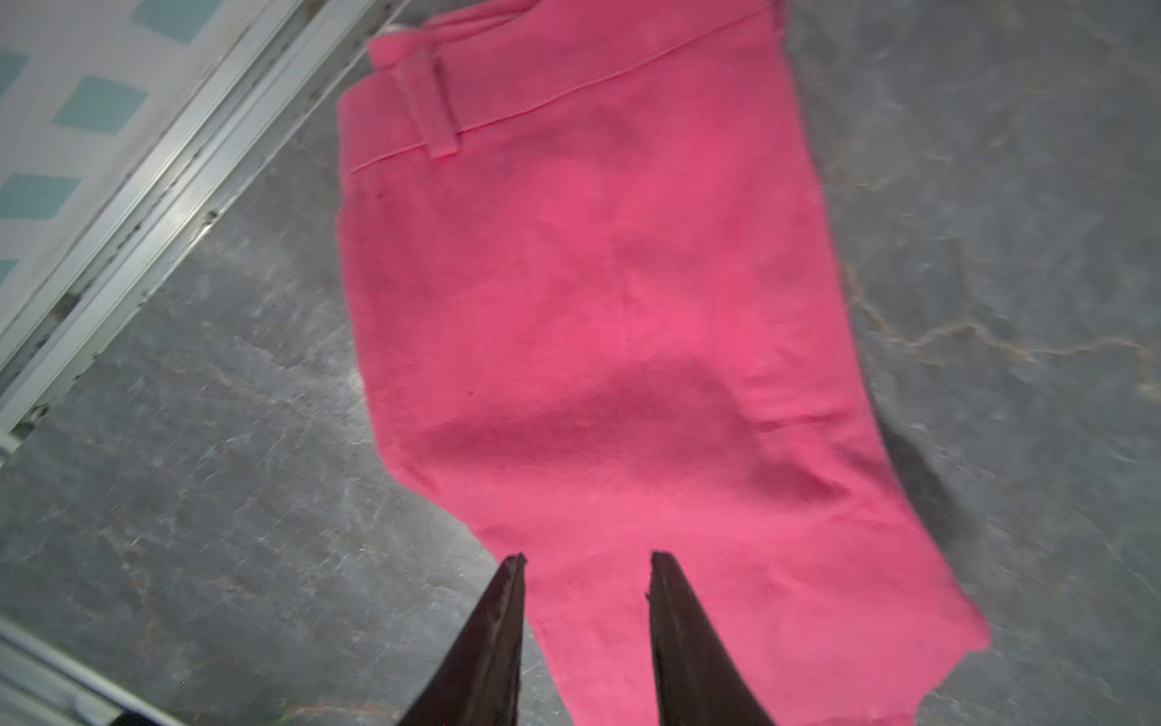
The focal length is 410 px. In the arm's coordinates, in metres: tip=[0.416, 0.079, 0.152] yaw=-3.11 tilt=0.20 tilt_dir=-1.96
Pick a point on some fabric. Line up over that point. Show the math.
Fabric: at (610, 369)
Where the gripper would land: (568, 393)
Error right in the image ≈ 0.021 m
Error up in the image ≈ 0.010 m
Image right, in the arm's axes = (cos(yaw), sin(yaw)) = (cos(-3.11), sin(-3.11)) = (-1.000, -0.032)
Image up, in the arm's axes = (-sin(yaw), cos(yaw)) = (0.032, -1.000)
Move = error right × image right + error up × image up = 0.021 × (-1.000, -0.032) + 0.010 × (0.032, -1.000) = (-0.021, -0.011) m
Target = tip + move = (0.416, 0.079) + (-0.021, -0.011) = (0.395, 0.068) m
Length of the move = √((-0.021)² + (-0.011)²) = 0.024 m
Lined up already (within 0.02 m)? 0.024 ≥ 0.02, so no
